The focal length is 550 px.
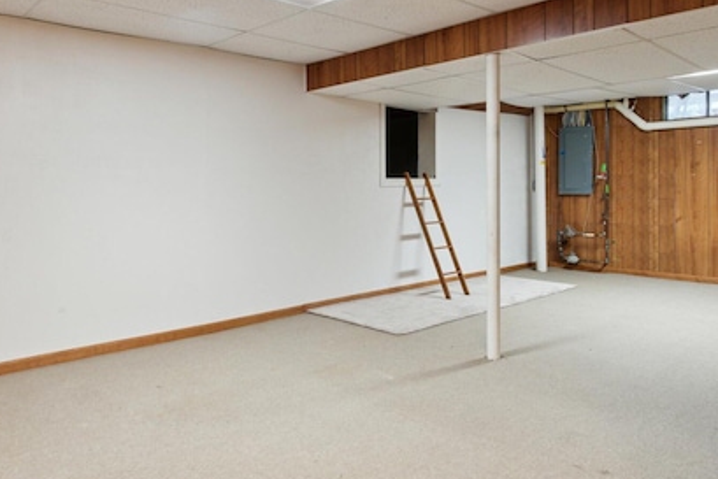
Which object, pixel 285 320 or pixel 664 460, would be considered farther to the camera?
pixel 285 320

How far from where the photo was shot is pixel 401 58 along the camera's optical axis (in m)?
4.25

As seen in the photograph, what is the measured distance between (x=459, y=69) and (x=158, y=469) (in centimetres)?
348

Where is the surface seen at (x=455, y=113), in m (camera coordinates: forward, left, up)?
(6.98, -1.18, 1.58)

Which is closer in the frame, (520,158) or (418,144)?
(418,144)

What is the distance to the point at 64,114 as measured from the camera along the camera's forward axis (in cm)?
356

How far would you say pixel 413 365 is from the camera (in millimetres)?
3738

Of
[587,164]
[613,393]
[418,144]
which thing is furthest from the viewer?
[587,164]

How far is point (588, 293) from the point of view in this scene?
6214mm

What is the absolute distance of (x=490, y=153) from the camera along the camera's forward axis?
388 centimetres

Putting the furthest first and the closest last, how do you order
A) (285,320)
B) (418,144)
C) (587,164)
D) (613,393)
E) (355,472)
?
(587,164)
(418,144)
(285,320)
(613,393)
(355,472)

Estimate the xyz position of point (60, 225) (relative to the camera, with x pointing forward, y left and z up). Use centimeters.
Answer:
(359, 206, 10)

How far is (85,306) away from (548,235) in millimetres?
6435

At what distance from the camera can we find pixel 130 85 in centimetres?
388

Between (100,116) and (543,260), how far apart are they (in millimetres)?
6023

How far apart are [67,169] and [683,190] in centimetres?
675

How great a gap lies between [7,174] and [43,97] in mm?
574

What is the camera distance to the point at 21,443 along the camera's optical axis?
2.47 m

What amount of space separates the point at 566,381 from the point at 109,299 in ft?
10.2

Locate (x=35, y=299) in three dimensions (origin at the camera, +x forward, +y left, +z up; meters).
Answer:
(3.50, 2.18, -0.40)

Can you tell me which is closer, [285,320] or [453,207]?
[285,320]

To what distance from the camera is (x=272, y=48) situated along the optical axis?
436cm

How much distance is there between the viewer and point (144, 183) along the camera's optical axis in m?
4.00
